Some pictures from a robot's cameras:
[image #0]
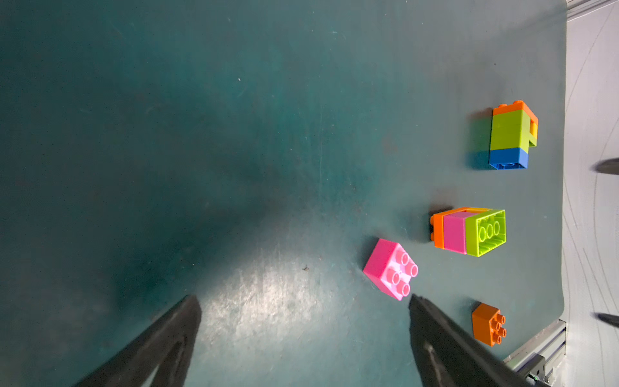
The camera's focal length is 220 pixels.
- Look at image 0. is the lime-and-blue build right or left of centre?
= right
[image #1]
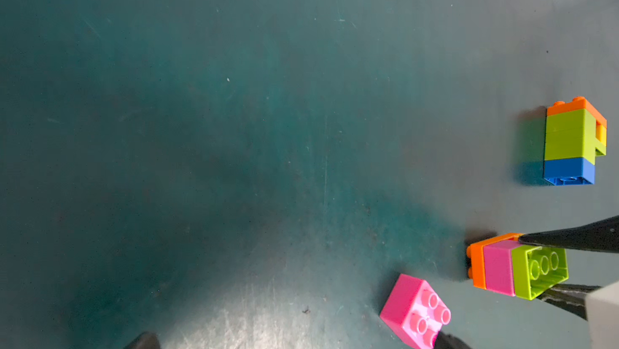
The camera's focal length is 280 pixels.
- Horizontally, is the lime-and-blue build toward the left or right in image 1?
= right
